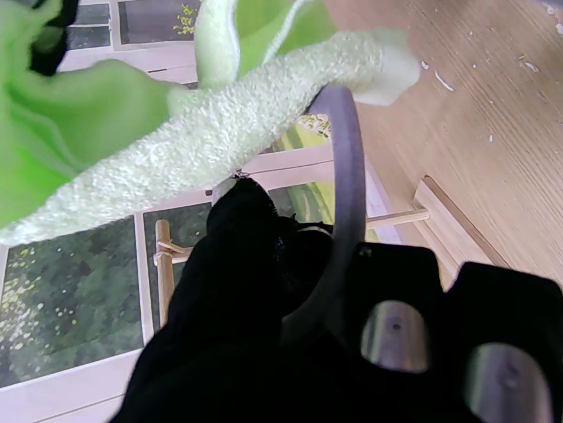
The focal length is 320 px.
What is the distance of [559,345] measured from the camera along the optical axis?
72 mm

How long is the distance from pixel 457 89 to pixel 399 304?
12.95 inches

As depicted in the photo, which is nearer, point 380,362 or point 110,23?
point 380,362

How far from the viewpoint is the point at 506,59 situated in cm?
28.2

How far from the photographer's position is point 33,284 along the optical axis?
465mm

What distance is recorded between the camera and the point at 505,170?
0.301 meters

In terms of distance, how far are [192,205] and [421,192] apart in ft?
1.221

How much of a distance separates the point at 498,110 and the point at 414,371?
0.312 metres

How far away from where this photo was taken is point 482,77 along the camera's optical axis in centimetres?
30.7

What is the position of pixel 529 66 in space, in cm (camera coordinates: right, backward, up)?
(20.9, -26.6, 12.2)

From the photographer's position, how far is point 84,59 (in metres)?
0.713

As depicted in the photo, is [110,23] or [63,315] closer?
[63,315]

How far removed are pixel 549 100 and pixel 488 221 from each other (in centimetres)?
12.5

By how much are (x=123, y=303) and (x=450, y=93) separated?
0.504m

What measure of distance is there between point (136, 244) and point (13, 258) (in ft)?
0.573

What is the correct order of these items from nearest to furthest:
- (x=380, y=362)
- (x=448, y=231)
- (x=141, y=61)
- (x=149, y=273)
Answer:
(x=380, y=362)
(x=448, y=231)
(x=149, y=273)
(x=141, y=61)

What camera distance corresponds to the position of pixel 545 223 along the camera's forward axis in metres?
0.277

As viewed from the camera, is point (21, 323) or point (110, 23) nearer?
point (21, 323)

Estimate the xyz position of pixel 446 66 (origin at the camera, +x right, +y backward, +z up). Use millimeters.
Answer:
(176, -342, 156)

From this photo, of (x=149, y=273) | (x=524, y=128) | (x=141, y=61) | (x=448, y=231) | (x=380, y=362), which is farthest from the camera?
(x=141, y=61)

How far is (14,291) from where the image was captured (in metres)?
0.456

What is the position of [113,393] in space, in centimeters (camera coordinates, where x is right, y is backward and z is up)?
(-21.5, -40.7, -23.3)

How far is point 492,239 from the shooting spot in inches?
13.10
